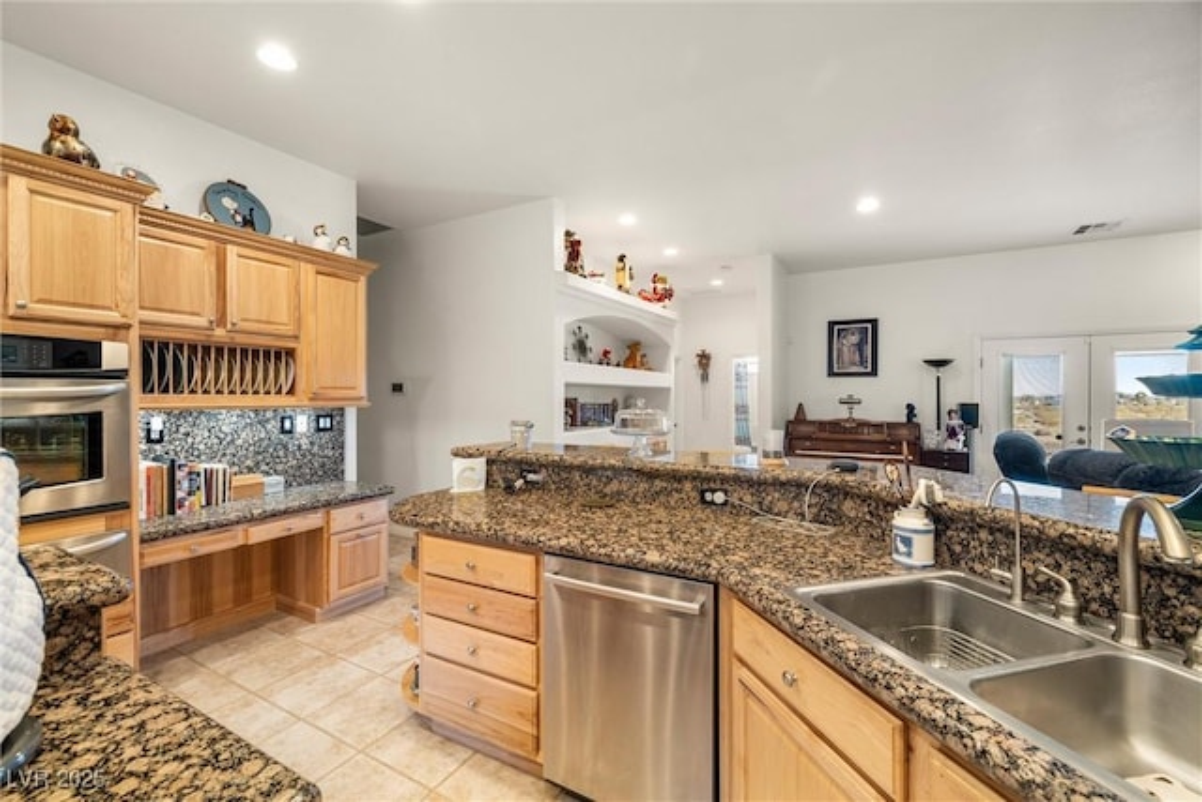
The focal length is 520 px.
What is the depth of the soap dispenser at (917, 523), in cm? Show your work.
Edge pixels: (921, 478), (911, 567)
Real size ≈ 25.4 cm
Size in pixels = √((921 - 911)² + (567 - 478)²) = 90 px
Distance from the camera = focal length × real size / size in pixels = 520 × 25.4 / 90 = 146.8 cm
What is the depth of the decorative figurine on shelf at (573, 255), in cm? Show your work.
Edge pixels: (574, 231), (574, 274)
Real size ≈ 35.9 cm
Size in pixels = 274 - 231 = 43 px
Distance from the camera = focal length × real size / size in pixels = 520 × 35.9 / 43 = 434.1 cm
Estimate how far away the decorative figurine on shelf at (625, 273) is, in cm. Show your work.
Edge pixels: (624, 253), (624, 292)
Real size ≈ 38.0 cm
Size in pixels = 292 - 253 = 39 px
Distance from the camera = focal length × real size / size in pixels = 520 × 38.0 / 39 = 506.7 cm
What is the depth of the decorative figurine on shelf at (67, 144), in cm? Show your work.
Edge pixels: (40, 148), (100, 165)
Real size ≈ 26.1 cm
Size in pixels = √((100 - 40)² + (165 - 148)²) = 62 px
Distance from the camera = focal length × real size / size in pixels = 520 × 26.1 / 62 = 218.9 cm
